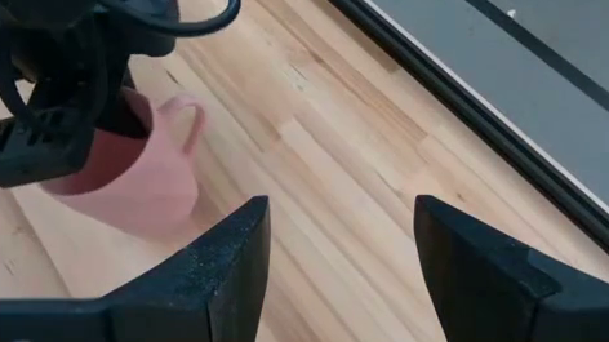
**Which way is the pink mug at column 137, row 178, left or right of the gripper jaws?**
Left.

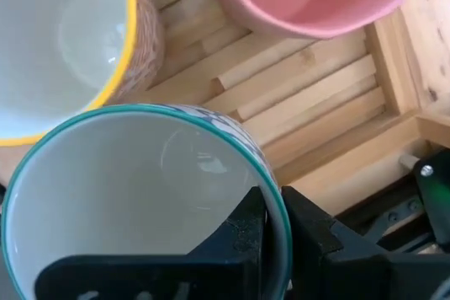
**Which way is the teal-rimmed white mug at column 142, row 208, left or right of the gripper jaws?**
Left.

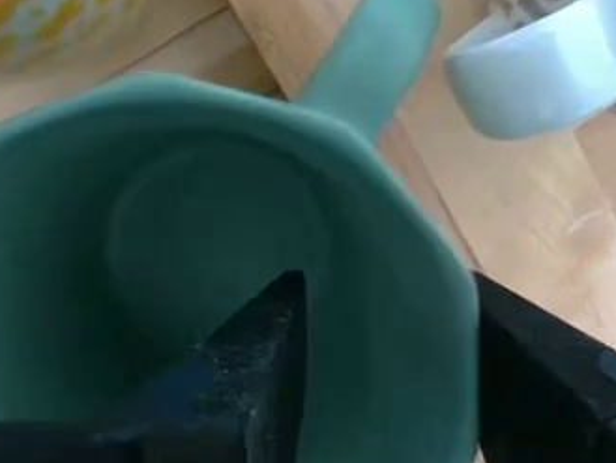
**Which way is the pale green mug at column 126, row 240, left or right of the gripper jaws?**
Left.

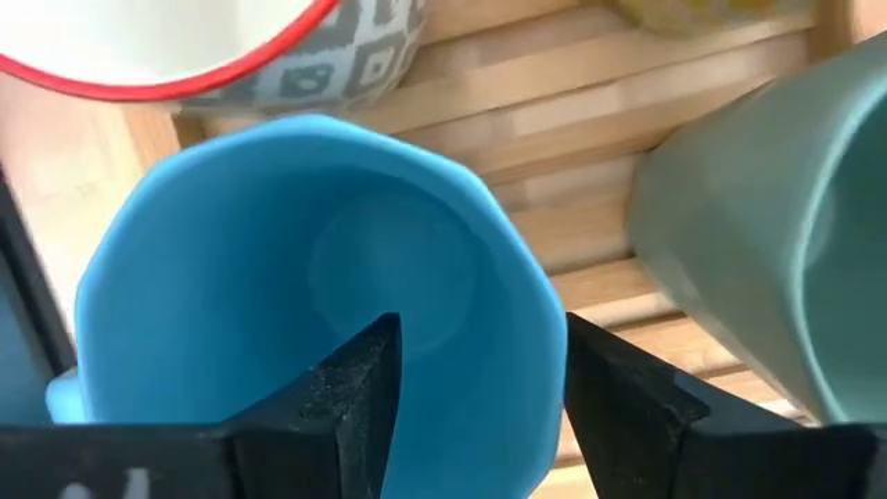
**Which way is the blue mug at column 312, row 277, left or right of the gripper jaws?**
Left.

